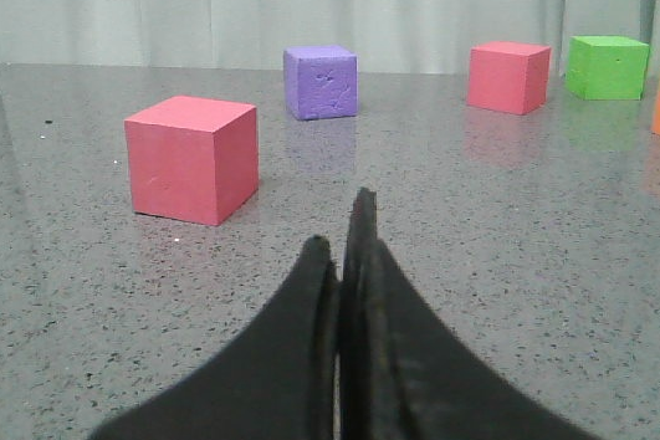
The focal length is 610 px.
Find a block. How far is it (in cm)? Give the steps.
Position in the image: (192, 146)
Opposite edges: (129, 160), (257, 160)
Size in the image = 257 - 129 = 128 px
Physical size: about 8.1 cm
Distance = focal length * physical size / size in the image = 610 * 8.1 / 128 = 38.6 cm
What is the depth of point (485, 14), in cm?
75.8
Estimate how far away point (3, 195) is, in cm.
41.1
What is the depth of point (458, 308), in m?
0.293
